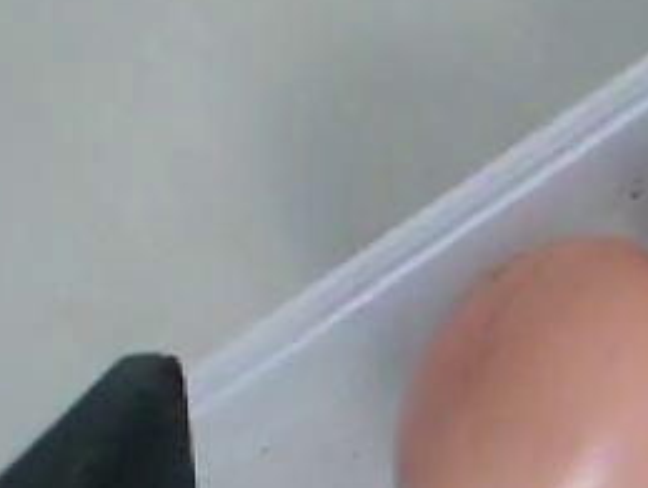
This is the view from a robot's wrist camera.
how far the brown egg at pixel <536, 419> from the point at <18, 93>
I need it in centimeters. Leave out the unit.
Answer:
13.4
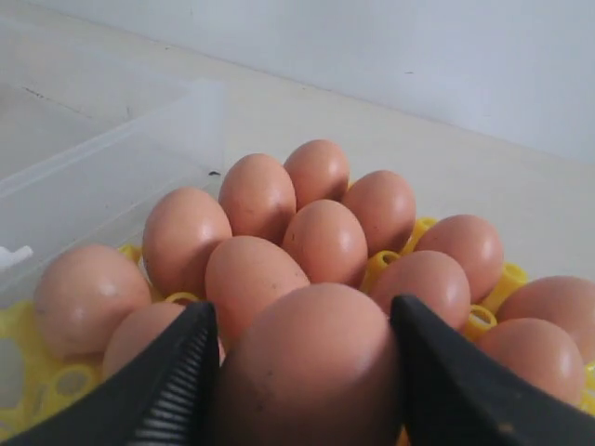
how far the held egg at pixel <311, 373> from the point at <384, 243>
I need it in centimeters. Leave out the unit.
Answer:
15.5
